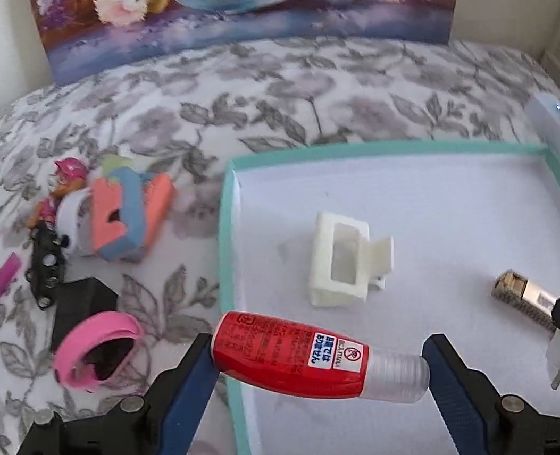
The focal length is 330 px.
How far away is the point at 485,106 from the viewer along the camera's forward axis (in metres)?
0.30

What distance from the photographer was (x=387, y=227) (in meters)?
0.22

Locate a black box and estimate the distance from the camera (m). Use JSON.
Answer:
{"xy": [81, 305], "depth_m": 0.178}

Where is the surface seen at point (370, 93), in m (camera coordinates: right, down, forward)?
(0.090, -0.140, 0.308)

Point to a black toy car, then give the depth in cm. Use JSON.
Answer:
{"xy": [45, 267], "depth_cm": 18.9}

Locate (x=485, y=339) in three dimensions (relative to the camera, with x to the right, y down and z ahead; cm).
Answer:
(13.5, 7.3, 17.5)

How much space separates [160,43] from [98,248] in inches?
12.94

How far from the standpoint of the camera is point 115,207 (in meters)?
0.21

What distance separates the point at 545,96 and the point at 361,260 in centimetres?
33.3

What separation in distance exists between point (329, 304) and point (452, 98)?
0.889 ft

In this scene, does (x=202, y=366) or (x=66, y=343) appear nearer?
(x=202, y=366)

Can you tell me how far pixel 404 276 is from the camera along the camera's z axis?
0.669 feet

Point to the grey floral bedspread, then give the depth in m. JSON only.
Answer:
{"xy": [320, 101], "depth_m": 0.305}

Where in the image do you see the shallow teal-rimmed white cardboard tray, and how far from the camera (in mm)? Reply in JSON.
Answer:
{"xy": [228, 260], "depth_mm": 194}

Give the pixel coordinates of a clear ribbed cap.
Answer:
[396,376]

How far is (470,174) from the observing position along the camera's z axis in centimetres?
24.3

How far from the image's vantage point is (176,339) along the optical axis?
0.20m

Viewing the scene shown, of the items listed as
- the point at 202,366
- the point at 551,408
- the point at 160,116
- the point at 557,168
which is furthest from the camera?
the point at 160,116

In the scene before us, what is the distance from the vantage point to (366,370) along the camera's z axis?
96mm

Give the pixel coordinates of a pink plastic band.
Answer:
(97, 356)

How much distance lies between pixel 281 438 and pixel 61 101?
0.50m

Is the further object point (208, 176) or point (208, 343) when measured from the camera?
point (208, 176)

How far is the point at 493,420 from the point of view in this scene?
0.194 ft
